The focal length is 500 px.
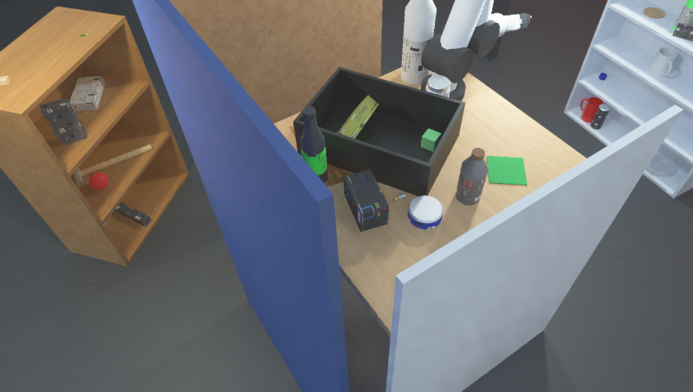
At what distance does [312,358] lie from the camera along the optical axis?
44.85 inches

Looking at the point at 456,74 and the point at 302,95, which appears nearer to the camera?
the point at 456,74

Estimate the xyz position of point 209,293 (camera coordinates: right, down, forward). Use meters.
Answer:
(-0.569, 0.406, 2.064)

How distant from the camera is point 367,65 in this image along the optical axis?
6.649ft

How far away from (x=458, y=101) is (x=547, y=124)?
154.0cm

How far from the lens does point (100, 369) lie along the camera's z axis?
1.872 meters

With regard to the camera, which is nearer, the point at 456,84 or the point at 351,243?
the point at 351,243

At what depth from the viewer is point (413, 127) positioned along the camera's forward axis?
143.6 centimetres

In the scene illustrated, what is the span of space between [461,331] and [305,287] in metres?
0.574

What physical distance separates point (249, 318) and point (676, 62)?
2.168m

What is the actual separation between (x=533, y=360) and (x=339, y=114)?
3.834 ft

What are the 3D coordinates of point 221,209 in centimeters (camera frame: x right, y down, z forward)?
(-34.9, 3.7, 138.1)

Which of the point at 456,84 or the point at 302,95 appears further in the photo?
the point at 302,95

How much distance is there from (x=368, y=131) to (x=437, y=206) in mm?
347

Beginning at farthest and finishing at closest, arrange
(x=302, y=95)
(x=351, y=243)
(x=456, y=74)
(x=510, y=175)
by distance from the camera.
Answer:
(x=302, y=95), (x=456, y=74), (x=510, y=175), (x=351, y=243)

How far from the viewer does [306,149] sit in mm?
1210

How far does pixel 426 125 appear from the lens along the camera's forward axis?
1.431m

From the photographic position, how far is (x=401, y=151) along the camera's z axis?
1.377 m

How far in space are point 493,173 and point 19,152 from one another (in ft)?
5.044

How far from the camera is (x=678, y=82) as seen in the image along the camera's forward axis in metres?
2.173

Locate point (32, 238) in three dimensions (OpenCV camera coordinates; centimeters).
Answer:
(-143.9, 19.6, 227.5)

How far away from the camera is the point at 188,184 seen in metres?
2.460

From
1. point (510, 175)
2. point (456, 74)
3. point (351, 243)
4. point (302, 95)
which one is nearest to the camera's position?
point (351, 243)
